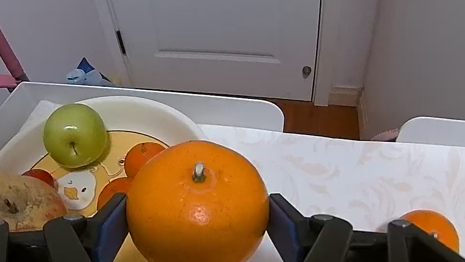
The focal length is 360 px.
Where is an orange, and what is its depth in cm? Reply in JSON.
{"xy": [195, 218], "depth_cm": 11.2}
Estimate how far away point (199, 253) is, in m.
0.112
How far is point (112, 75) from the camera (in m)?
1.472
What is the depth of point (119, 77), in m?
1.514
